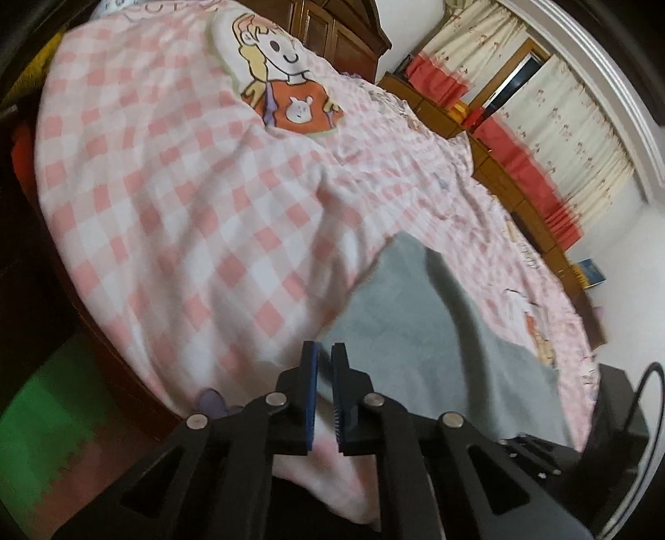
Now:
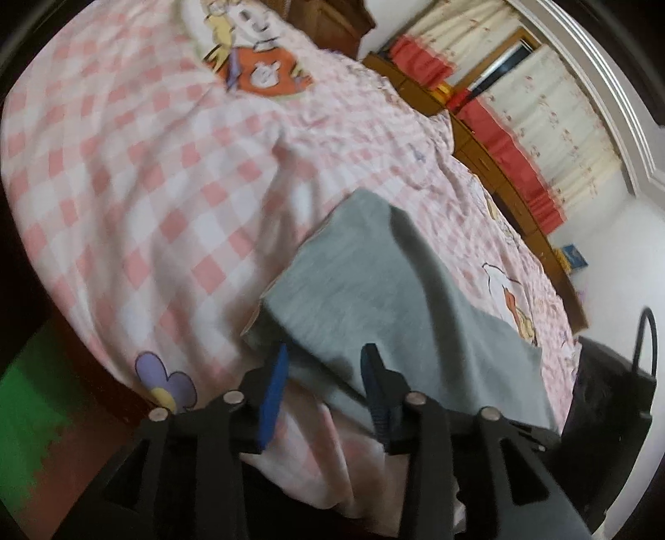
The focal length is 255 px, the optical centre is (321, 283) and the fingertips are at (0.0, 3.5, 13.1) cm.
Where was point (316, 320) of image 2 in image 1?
[365, 359]
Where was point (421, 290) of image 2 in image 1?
[454, 327]
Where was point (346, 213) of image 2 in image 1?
[389, 259]
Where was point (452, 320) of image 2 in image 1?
[480, 354]
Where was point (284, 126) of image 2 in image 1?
[324, 167]
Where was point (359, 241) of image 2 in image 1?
[401, 284]
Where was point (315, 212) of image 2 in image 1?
[362, 258]
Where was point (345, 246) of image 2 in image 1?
[389, 290]
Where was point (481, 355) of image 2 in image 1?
[504, 382]
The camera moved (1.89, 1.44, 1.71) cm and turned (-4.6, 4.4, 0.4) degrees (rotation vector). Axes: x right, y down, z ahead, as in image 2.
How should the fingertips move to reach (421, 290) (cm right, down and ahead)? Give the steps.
Match in image 1: (454, 327)
Lens distortion: too large to triangulate
Depth ≈ 18.3 cm
Right of the camera ≈ 7.6 cm
Down from the camera ≈ 0.5 cm
From the fingertips = (right, down, depth) - fingertips = (7.6, 0.5, 18.3) - (0.0, 3.5, 13.1) = (7.6, -3.0, 5.2) cm
Is that point where the fingertips would close? no
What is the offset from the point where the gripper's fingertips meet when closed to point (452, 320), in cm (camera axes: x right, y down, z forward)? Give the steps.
Match in image 1: (480, 354)
Lens distortion: too large to triangulate
Depth ≈ 18.0 cm
Right of the camera ≈ 10.3 cm
Down from the camera ≈ 2.9 cm
From the fingertips = (right, down, depth) - fingertips = (10.3, 2.9, 18.0) - (0.0, 3.5, 13.1) = (10.3, -0.6, 4.9) cm
Is that point where the fingertips would close? no
